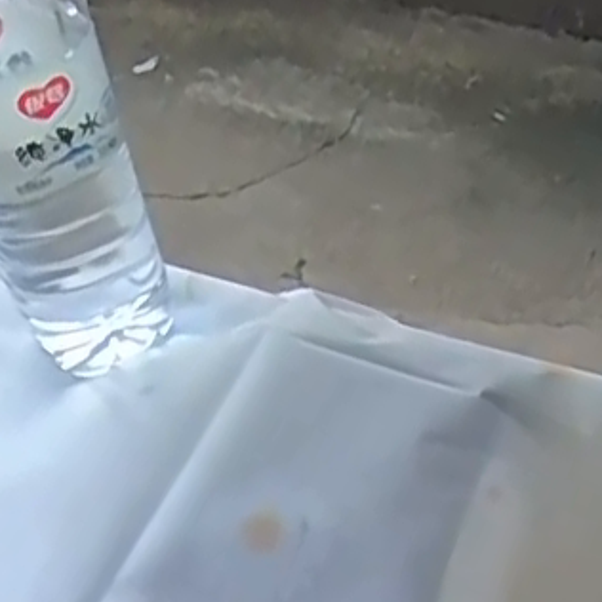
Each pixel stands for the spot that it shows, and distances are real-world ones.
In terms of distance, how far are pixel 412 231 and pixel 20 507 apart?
3.282 ft

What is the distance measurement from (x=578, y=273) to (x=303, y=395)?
941 mm

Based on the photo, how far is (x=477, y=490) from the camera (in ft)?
1.301

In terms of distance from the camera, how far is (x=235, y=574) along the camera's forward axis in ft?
1.239

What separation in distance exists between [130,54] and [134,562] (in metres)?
1.534

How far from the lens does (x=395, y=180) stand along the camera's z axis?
1442 millimetres

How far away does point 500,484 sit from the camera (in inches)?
15.74

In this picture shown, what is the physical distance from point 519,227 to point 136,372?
0.962 meters

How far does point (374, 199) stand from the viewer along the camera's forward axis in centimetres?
141.8

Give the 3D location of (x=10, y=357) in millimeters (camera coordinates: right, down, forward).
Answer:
(-128, 25, 481)

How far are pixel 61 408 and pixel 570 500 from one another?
21.1 centimetres

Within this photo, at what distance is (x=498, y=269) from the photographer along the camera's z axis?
1293 millimetres

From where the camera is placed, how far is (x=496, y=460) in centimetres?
40.4

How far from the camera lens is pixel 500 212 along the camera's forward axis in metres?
1.392

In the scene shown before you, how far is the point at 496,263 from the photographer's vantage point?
130.0 centimetres

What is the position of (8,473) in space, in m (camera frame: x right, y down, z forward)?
(-0.114, 0.067, 0.427)

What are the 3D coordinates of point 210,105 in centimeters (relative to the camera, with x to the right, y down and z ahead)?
(-14.1, -30.6, 167.4)

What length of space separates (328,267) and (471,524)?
3.097 ft
